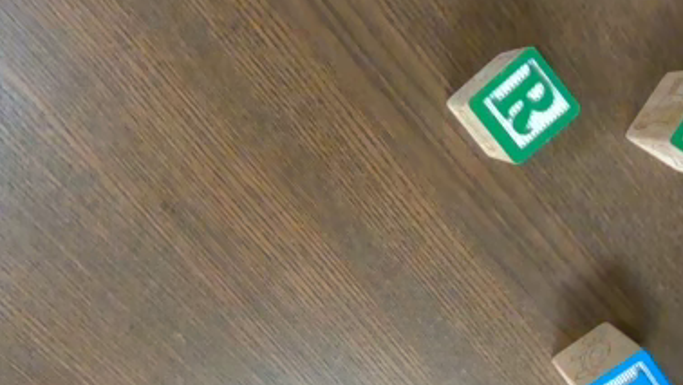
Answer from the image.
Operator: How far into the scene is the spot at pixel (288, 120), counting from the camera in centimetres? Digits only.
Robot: 23.8
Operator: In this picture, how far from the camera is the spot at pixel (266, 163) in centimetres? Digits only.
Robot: 24.0
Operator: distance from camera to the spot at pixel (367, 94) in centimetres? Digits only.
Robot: 23.7
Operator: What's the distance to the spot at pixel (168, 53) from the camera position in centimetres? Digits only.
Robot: 23.1
